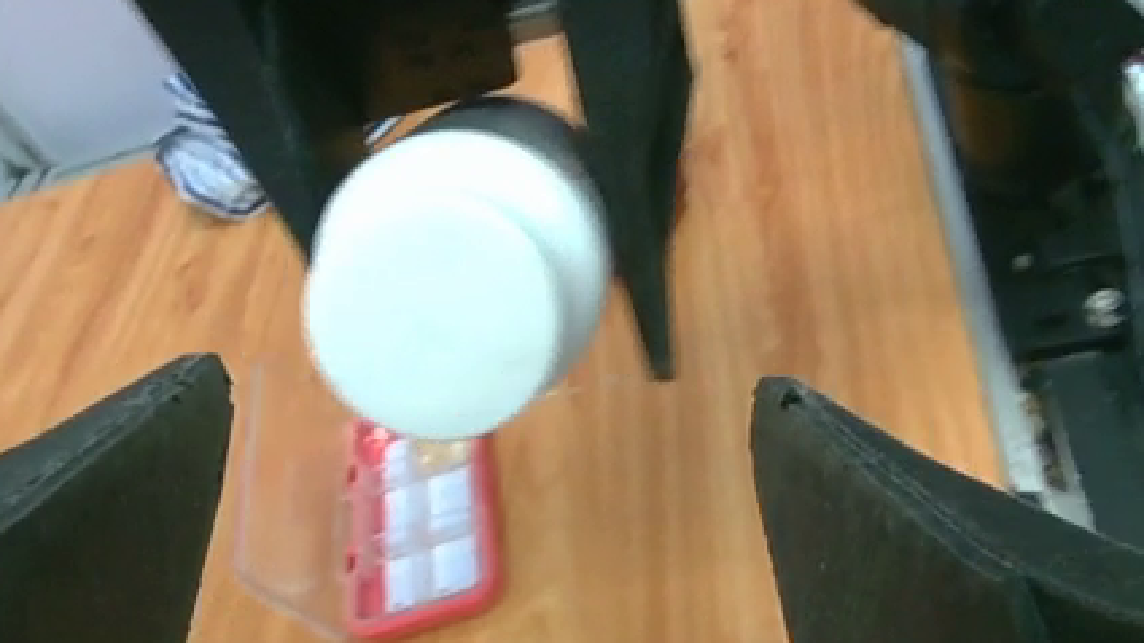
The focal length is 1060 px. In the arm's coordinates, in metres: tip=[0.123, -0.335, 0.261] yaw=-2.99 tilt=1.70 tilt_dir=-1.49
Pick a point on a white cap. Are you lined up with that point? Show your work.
White cap: pixel (456, 286)
Where the gripper would land if lowered vertically: (493, 415)
Error right in the image ≈ 0.001 m
Error up in the image ≈ 0.012 m
Image right, in the arm's axes = (cos(yaw), sin(yaw)) = (cos(-2.99), sin(-2.99)) = (-0.989, -0.151)
Image up, in the arm's axes = (-sin(yaw), cos(yaw)) = (0.151, -0.989)
Move = error right × image right + error up × image up = 0.001 × (-0.989, -0.151) + 0.012 × (0.151, -0.989) = (0.001, -0.012) m
Goal = tip + move = (0.123, -0.335) + (0.001, -0.012) = (0.124, -0.347) m
Length of the move = √(0.001² + (-0.012)²) = 0.012 m
Lined up (within 0.02 m)? 0.012 < 0.02, so yes
